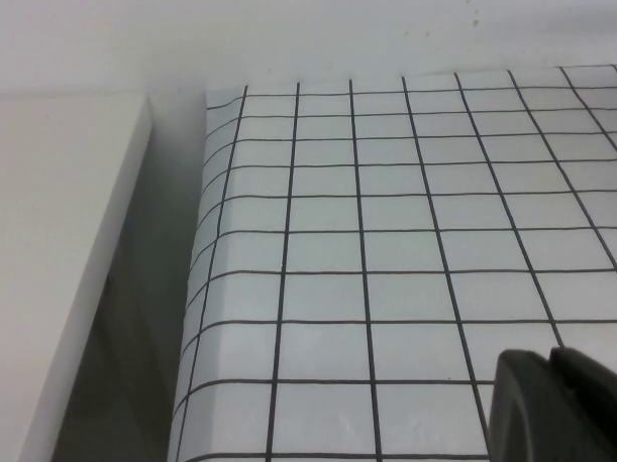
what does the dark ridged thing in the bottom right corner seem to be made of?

it looks like black plastic or rubber.

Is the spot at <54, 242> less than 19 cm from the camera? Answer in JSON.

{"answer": false}

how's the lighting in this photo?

it's fairly bright and even, with a darker shaded area on the left.

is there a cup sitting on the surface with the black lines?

no, there's no cup there

